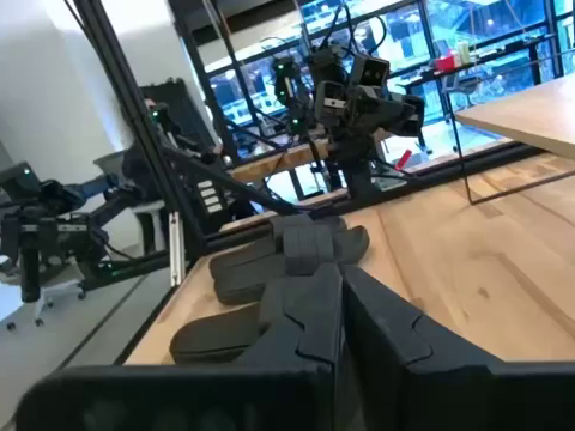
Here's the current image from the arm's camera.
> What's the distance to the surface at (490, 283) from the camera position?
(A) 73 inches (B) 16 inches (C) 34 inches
(B)
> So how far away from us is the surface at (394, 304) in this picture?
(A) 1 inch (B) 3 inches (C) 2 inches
(B)
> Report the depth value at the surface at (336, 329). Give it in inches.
3 inches
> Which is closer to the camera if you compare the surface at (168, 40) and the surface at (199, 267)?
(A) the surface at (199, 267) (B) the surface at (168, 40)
(A)
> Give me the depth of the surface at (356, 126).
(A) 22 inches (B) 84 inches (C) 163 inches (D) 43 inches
(A)
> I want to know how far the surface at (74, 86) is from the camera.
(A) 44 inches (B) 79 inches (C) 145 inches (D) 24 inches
(C)
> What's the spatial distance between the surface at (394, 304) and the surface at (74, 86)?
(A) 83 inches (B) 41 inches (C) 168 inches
(C)
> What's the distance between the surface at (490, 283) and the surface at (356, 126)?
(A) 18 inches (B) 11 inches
(B)
